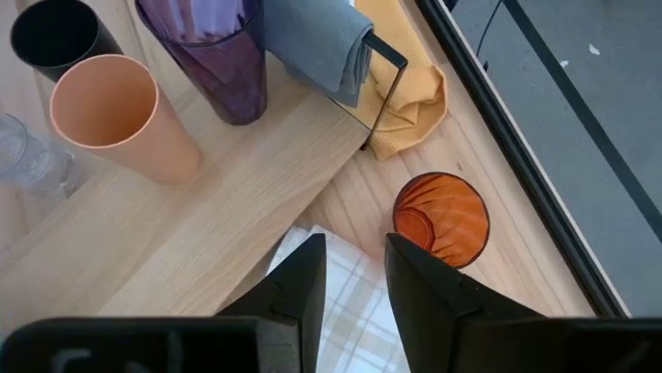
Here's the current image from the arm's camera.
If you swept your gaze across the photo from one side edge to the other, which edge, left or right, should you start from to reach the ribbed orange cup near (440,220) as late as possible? left
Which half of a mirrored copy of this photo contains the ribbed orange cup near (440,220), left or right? left
